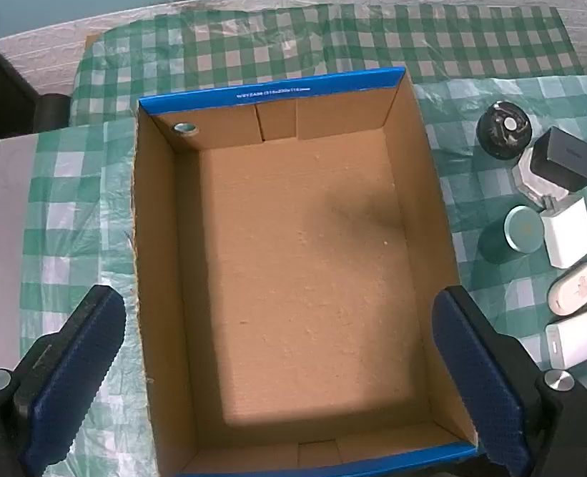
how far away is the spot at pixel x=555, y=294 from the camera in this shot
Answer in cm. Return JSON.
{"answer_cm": 38.0}

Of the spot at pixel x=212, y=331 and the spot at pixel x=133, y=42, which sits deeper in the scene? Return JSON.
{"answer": "spot at pixel x=133, y=42"}

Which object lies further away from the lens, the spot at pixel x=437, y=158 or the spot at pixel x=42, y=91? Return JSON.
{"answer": "spot at pixel x=42, y=91"}

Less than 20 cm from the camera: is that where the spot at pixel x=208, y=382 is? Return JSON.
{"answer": false}

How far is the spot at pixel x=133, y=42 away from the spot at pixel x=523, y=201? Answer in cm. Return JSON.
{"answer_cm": 81.2}

